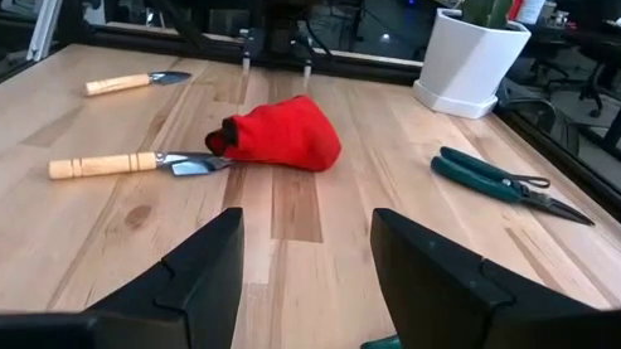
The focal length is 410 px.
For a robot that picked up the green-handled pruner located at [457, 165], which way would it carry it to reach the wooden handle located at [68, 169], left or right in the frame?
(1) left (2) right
(1)
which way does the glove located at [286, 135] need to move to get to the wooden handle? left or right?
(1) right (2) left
(2)
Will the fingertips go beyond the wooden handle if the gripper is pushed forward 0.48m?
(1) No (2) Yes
(2)
